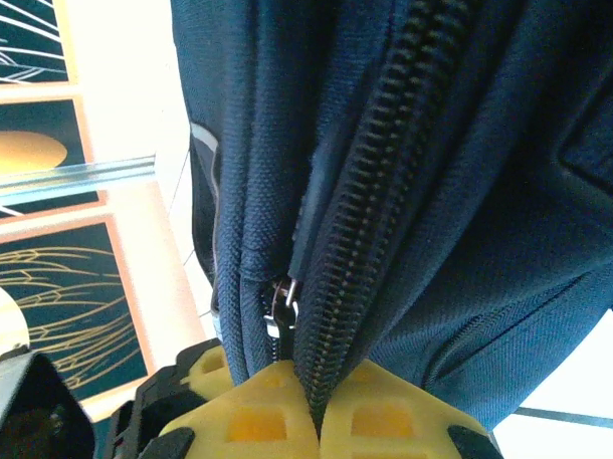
Relative to the camera, the point at (564, 151) sits at a depth of 5.6 cm.
The distance from the camera to the point at (51, 183) is 73.6 cm.
The camera sees the point at (282, 366) at a depth of 8.1 cm.
The camera is separated from the point at (30, 29) by 43.4 cm.
